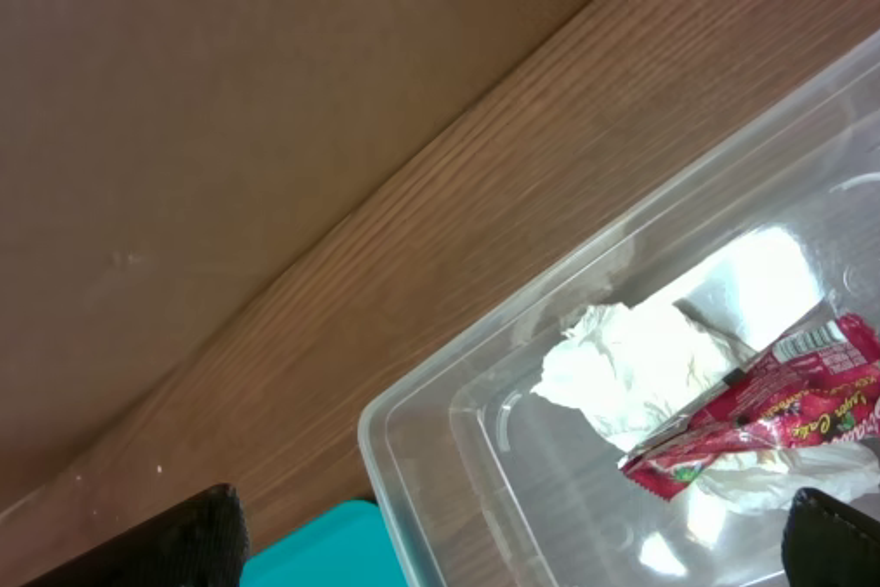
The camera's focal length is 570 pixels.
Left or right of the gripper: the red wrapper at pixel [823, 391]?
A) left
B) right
B)
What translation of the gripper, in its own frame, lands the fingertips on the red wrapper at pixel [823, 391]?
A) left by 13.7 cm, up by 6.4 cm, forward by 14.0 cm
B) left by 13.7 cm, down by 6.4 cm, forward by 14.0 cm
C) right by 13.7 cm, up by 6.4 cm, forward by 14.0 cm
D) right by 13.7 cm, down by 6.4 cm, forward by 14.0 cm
D)
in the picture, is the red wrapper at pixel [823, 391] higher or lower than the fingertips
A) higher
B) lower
A)
